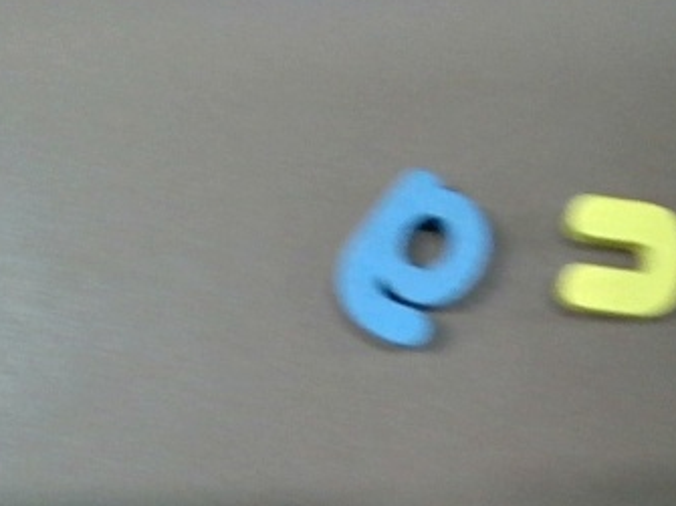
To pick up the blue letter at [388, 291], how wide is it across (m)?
0.033
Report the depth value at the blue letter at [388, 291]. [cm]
15.9
